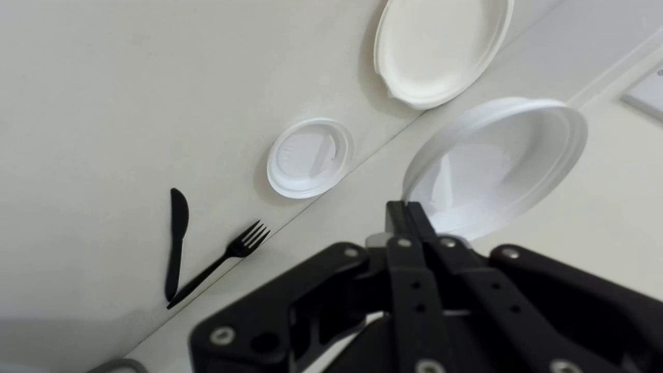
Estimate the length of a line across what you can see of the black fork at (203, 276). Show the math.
Physical span ≈ 14.8 cm
Opposite edges: (167, 306), (266, 227)
Span in the image = √((266 − 167)² + (306 − 227)²) = 127 px
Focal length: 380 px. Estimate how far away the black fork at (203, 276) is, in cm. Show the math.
Depth = focal length × physical span ÷ span in the image = 380 × 14.8 ÷ 127 = 44.3 cm
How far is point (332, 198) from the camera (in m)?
0.435
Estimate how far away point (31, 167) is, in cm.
28.2
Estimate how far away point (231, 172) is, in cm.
36.1
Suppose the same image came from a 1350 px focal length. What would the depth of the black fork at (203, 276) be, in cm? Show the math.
Depth = focal length × physical span ÷ span in the image = 1350 × 14.8 ÷ 127 = 157.3 cm
